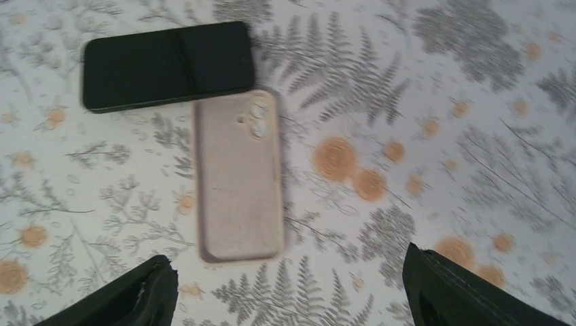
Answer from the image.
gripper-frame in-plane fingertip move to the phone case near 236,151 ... left: 5.4 centimetres; down: 3.0 centimetres
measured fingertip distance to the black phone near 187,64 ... 22.0 centimetres
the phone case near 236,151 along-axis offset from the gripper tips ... 17.1 centimetres
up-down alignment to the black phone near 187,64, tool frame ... up: 4.3 centimetres
